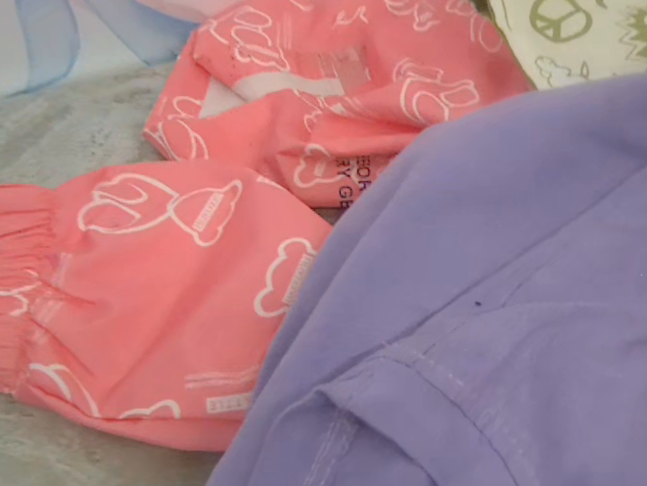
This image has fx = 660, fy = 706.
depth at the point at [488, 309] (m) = 0.20
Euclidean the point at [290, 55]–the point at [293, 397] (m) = 0.30
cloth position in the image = [589, 370]
